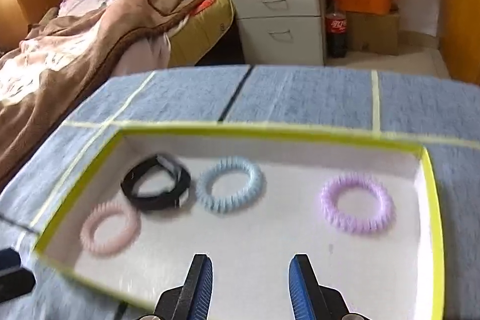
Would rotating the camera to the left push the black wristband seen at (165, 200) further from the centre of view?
No.
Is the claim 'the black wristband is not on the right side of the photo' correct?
Yes.
